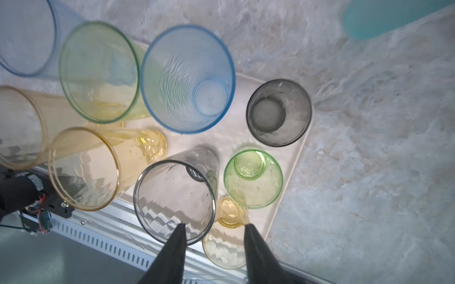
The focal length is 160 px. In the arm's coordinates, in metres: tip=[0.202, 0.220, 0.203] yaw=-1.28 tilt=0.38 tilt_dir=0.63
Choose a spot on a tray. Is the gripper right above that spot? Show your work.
Tray: at (229, 136)
Where the gripper would land: (233, 160)
Offset right in the image ≈ -0.006 m
Offset up in the image ≈ 0.040 m
Image right, in the arm's axes = (cos(yaw), sin(yaw)) = (cos(-1.28), sin(-1.28)) = (0.287, -0.958)
Image up, in the arm's axes = (-sin(yaw), cos(yaw)) = (0.958, 0.287)
Move = offset right * image right + offset up * image up = -0.006 * (0.287, -0.958) + 0.040 * (0.958, 0.287) = (0.037, 0.017) m
New position = tip + move = (0.202, 0.220) + (0.037, 0.017) = (0.239, 0.237) m
Length of the move = sqrt(0.037^2 + 0.017^2) = 0.041 m
Lined up (within 0.02 m)? 0.041 >= 0.02, so no
